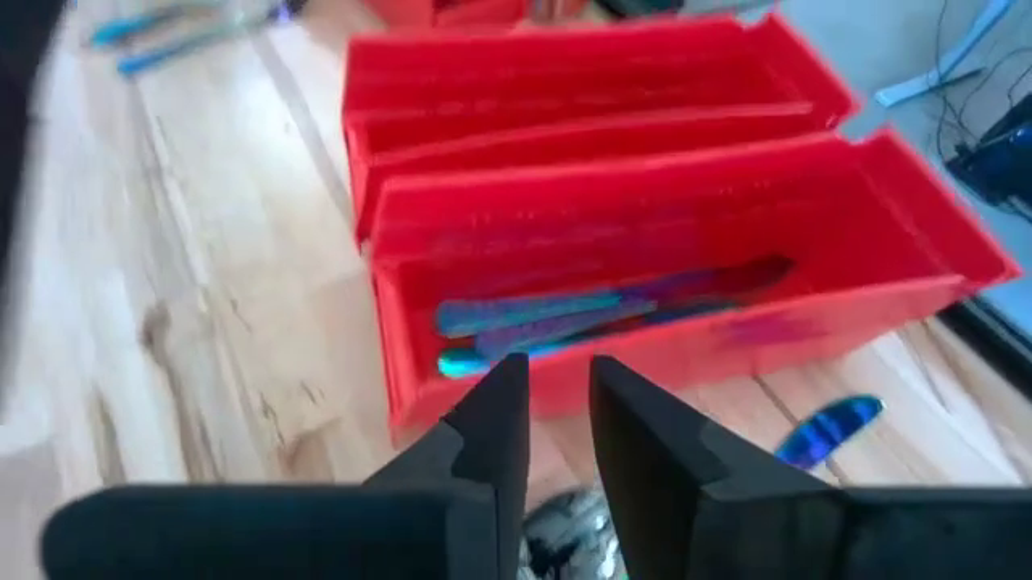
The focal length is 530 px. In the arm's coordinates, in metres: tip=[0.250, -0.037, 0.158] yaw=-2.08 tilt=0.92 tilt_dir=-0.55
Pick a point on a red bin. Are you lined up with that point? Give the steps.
Red bin: at (903, 242)
Going straight down, the gripper lands at: (516, 515)
Gap right in the image ≈ 0.211 m
Gap up in the image ≈ 0.133 m
Image right, in the arm's axes = (cos(yaw), sin(yaw)) = (cos(-2.08), sin(-2.08)) = (-0.487, -0.873)
Image up, in the arm's axes = (-sin(yaw), cos(yaw)) = (0.873, -0.487)
Move = gap right × image right + gap up × image up = 0.211 × (-0.487, -0.873) + 0.133 × (0.873, -0.487) = (0.013, -0.249) m
Goal = tip + move = (0.250, -0.037) + (0.013, -0.249) = (0.263, -0.286) m
Distance to move = √(0.013² + (-0.249)²) = 0.249 m
Lined up (within 0.02 m)? 0.249 ≥ 0.02, so no
